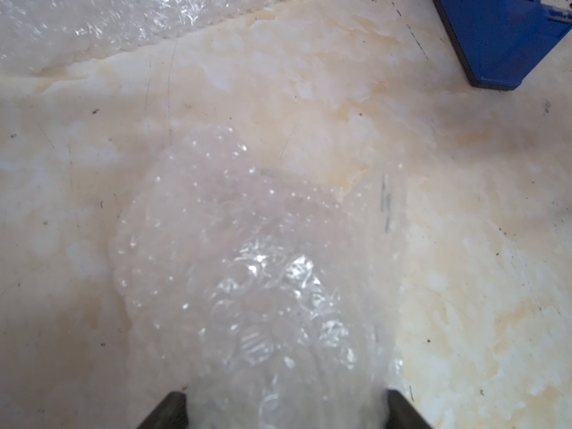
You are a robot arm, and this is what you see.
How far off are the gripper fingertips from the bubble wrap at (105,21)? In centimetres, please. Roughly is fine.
21 centimetres

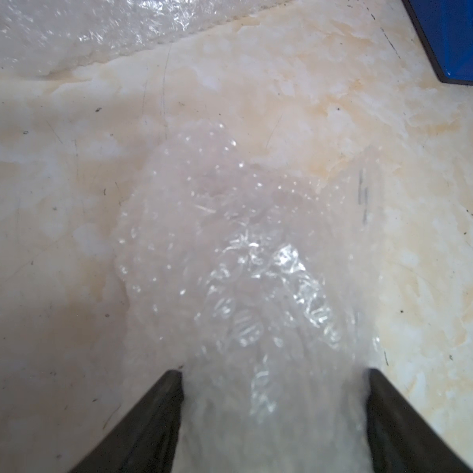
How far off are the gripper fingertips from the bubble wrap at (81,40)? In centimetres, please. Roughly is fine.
21 centimetres

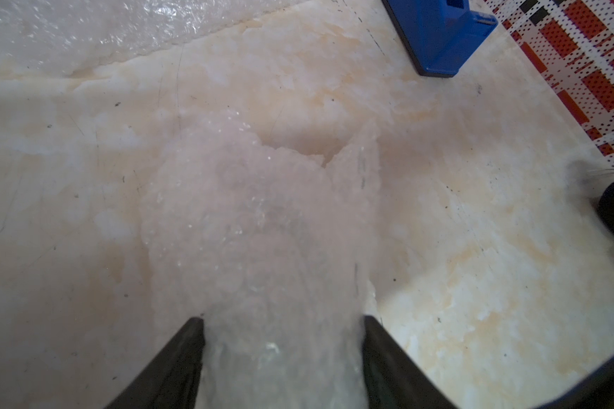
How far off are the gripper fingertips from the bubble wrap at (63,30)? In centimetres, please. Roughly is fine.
18 centimetres

